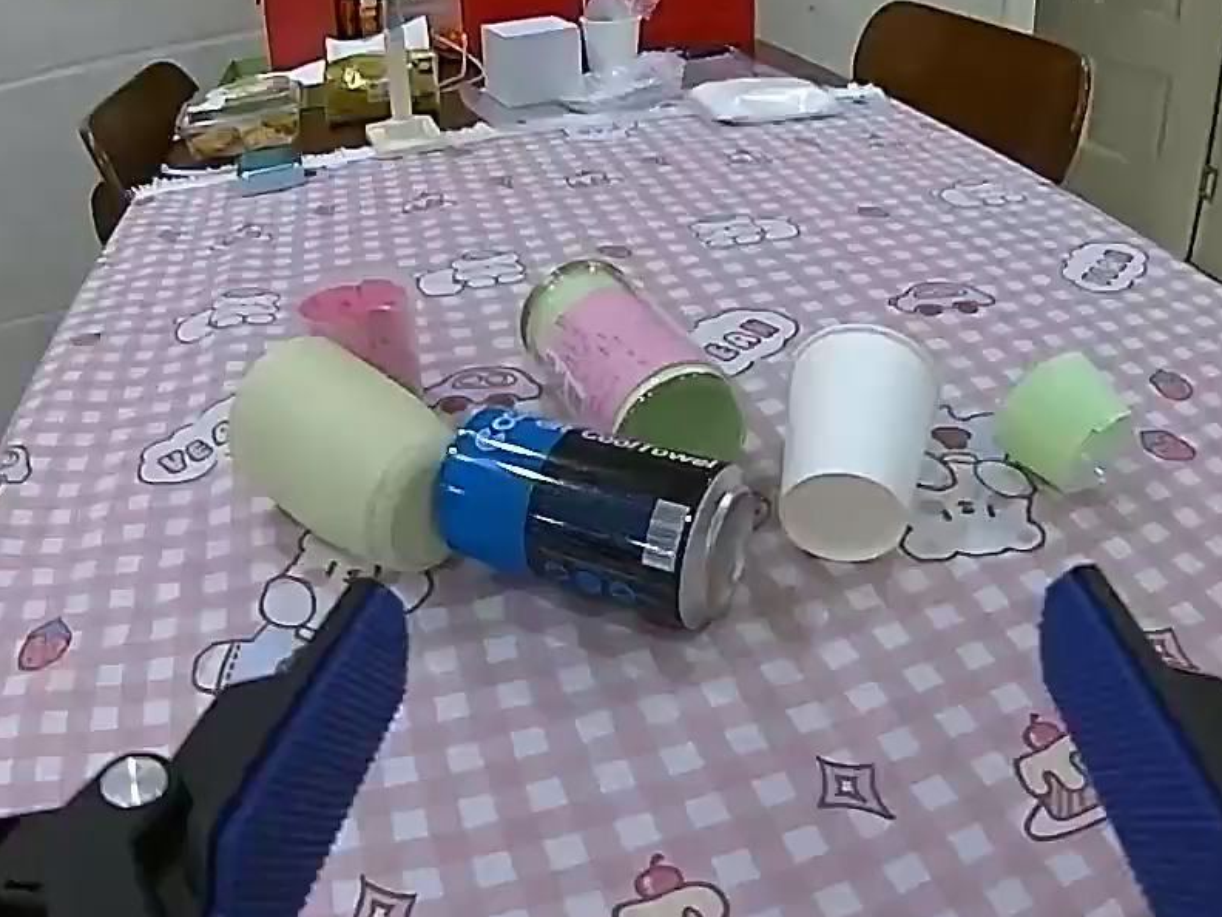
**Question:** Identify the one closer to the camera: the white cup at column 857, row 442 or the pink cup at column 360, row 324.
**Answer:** white cup

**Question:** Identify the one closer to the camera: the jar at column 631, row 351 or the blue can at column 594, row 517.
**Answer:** blue can

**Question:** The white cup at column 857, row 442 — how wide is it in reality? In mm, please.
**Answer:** 60

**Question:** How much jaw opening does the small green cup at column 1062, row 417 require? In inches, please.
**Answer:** 2.4

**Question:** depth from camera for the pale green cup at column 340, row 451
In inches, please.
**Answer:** 14.2

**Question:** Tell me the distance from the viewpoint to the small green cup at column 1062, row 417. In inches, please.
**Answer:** 16.3

